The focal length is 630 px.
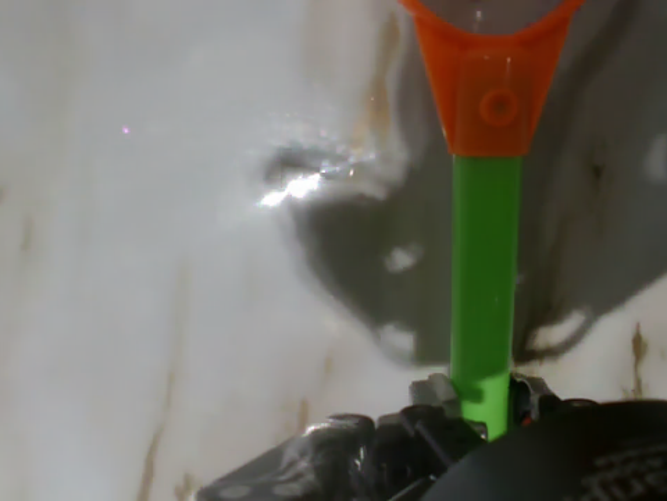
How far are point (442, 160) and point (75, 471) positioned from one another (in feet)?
0.641

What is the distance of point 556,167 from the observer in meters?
0.219

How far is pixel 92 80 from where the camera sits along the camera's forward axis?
0.213m

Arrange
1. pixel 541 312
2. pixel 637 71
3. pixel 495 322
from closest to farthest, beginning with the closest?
pixel 495 322, pixel 637 71, pixel 541 312

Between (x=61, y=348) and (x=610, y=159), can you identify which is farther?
(x=61, y=348)

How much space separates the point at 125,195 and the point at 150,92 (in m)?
0.038

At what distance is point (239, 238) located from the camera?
0.758ft

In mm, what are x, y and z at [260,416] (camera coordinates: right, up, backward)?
(-29, -67, -256)

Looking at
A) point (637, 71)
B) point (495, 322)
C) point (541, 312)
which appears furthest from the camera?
point (541, 312)

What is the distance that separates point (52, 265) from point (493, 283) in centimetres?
16.1

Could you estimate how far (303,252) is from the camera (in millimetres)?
232

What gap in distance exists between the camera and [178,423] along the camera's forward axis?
258mm

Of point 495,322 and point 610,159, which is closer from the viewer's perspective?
point 495,322

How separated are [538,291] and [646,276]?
0.041 metres

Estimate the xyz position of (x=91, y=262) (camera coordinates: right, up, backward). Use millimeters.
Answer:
(-88, -4, -236)

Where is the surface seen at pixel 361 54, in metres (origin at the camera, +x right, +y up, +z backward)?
(0.009, 0.064, -0.207)

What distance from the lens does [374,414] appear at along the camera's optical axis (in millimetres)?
254

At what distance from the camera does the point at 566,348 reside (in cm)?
24.2

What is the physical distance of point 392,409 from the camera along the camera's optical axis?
0.253 m

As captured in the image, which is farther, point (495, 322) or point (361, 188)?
point (361, 188)

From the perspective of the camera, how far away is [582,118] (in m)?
0.213

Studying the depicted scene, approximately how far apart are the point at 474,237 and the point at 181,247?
113mm

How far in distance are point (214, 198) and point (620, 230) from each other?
0.484ft
